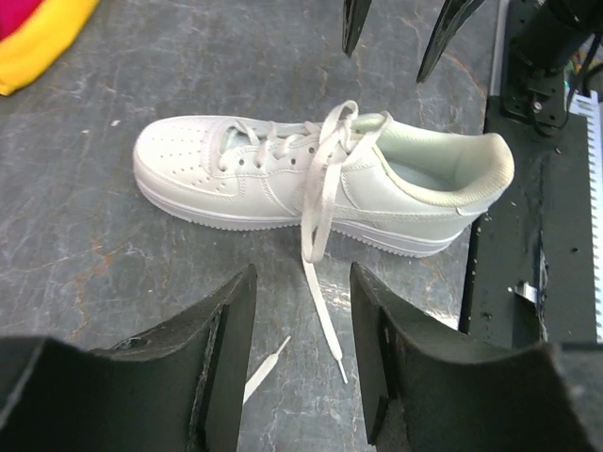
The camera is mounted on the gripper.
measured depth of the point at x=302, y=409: 27.5 centimetres.
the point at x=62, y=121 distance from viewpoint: 34.0 centimetres.
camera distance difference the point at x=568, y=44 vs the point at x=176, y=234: 6.9 centimetres.
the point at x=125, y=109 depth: 35.3 centimetres.
